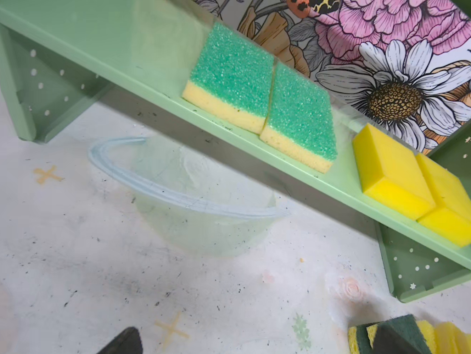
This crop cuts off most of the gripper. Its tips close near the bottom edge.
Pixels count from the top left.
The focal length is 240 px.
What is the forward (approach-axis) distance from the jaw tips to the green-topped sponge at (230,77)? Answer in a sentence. The approach-axis offset between the TCP and the green-topped sponge at (230,77) is 6.2 inches.
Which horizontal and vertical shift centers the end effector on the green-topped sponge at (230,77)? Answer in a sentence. For a straight-on approach to the green-topped sponge at (230,77), shift the end effector 0.8 inches to the left and 3.4 inches up.
